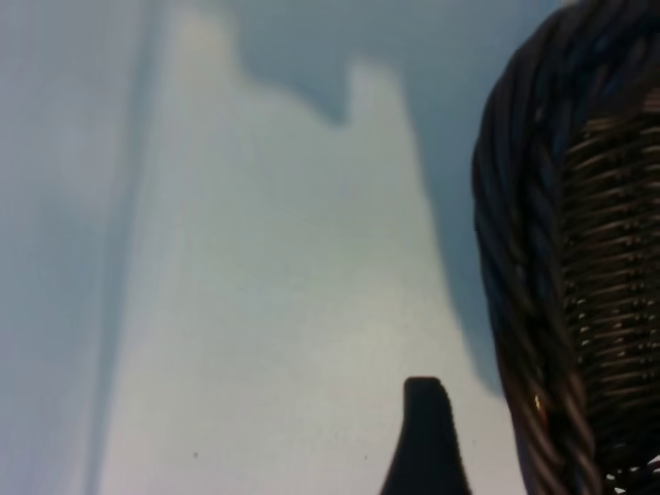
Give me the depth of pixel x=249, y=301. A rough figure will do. around 27 cm
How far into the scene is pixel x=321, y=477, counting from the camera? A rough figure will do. around 30 cm
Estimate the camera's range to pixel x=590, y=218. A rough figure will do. around 26 cm
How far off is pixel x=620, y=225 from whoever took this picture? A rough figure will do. around 26 cm
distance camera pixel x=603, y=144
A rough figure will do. around 25 cm
